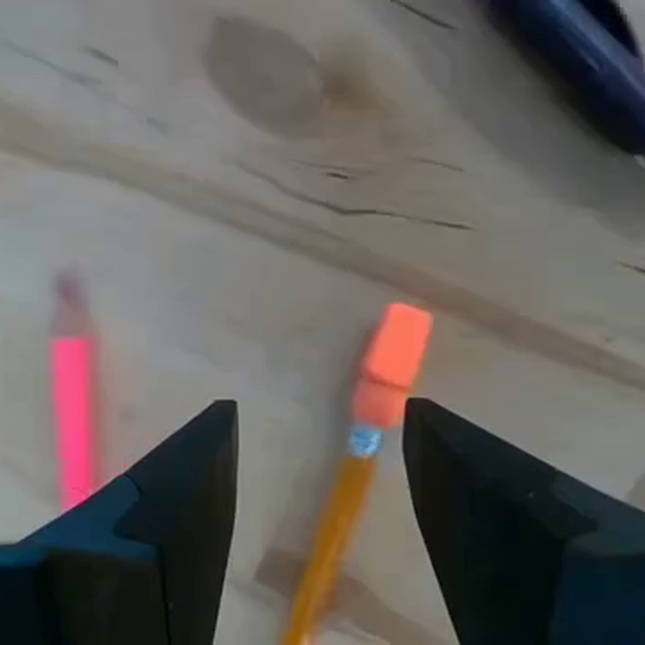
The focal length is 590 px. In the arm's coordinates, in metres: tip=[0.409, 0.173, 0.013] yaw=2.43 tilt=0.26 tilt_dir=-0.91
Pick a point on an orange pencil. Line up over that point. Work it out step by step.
Orange pencil: at (368, 416)
Spot straight below the gripper: (342, 386)
Error right in the image ≈ 0.006 m
Error up in the image ≈ -0.005 m
Image right, in the arm's axes = (cos(yaw), sin(yaw)) = (cos(2.43), sin(2.43)) = (-0.757, 0.653)
Image up, in the arm's axes = (-sin(yaw), cos(yaw)) = (-0.653, -0.757)
Move = error right × image right + error up × image up = 0.006 × (-0.757, 0.653) + (-0.005) × (-0.653, -0.757) = (-0.001, 0.008) m
New position = tip + move = (0.409, 0.173) + (-0.001, 0.008) = (0.408, 0.181) m
Length of the move = √((-0.001)² + 0.008²) = 0.008 m
Lined up before the move (within 0.02 m)? 0.008 < 0.02, so yes
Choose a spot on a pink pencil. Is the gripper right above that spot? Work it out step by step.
Pink pencil: at (68, 398)
Spot straight below the gripper: (342, 386)
Error right in the image ≈ -0.064 m
Error up in the image ≈ -0.009 m
Image right, in the arm's axes = (cos(yaw), sin(yaw)) = (cos(2.43), sin(2.43)) = (-0.757, 0.653)
Image up, in the arm's axes = (-sin(yaw), cos(yaw)) = (-0.653, -0.757)
Move = error right × image right + error up × image up = -0.064 × (-0.757, 0.653) + (-0.009) × (-0.653, -0.757) = (0.054, -0.035) m
New position = tip + move = (0.409, 0.173) + (0.054, -0.035) = (0.463, 0.138) m
Length of the move = √(0.054² + (-0.035)²) = 0.064 m
Lined up (within 0.02 m)? 0.064 ≥ 0.02, so no
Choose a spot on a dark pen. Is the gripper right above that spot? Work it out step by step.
Dark pen: at (602, 81)
Spot straight below the gripper: (342, 386)
Error right in the image ≈ 0.041 m
Error up in the image ≈ 0.060 m
Image right, in the arm's axes = (cos(yaw), sin(yaw)) = (cos(2.43), sin(2.43)) = (-0.757, 0.653)
Image up, in the arm's axes = (-sin(yaw), cos(yaw)) = (-0.653, -0.757)
Move = error right × image right + error up × image up = 0.041 × (-0.757, 0.653) + 0.060 × (-0.653, -0.757) = (-0.070, -0.019) m
New position = tip + move = (0.409, 0.173) + (-0.070, -0.019) = (0.339, 0.154) m
Length of the move = √((-0.070)² + (-0.019)²) = 0.073 m
Lined up (within 0.02 m)? 0.073 ≥ 0.02, so no
